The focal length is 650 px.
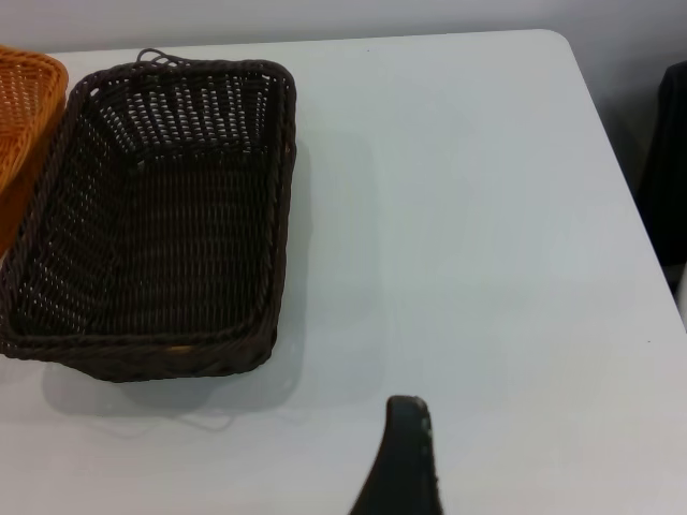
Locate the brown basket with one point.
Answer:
[22,119]

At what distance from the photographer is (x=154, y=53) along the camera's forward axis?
2.409ft

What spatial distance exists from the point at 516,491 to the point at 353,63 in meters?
0.443

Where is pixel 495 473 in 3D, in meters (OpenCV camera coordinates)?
(0.103, 0.138, 0.429)

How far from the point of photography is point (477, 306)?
502 mm

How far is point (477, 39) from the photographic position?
2.275 feet

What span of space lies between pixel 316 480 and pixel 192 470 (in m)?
0.082

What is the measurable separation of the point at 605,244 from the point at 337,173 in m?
0.233

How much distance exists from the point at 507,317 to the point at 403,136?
0.206 metres

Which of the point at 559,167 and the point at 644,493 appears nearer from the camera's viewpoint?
the point at 644,493

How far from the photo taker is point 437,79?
2.148 ft

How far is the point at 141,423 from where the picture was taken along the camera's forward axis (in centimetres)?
45.3

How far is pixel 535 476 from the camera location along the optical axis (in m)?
0.428

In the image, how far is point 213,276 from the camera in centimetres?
52.8

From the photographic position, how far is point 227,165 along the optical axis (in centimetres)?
60.6

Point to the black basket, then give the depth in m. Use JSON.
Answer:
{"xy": [162, 215], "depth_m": 0.571}

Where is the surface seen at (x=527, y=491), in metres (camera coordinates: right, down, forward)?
(0.122, 0.147, 0.422)
